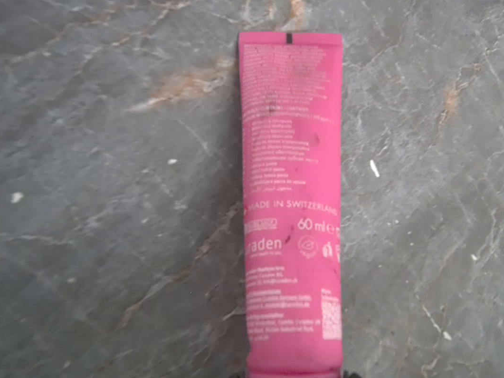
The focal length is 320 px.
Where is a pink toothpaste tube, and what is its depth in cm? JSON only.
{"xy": [290, 195], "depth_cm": 10.4}
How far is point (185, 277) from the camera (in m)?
0.114
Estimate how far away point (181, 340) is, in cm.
11.0
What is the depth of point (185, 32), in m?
0.131
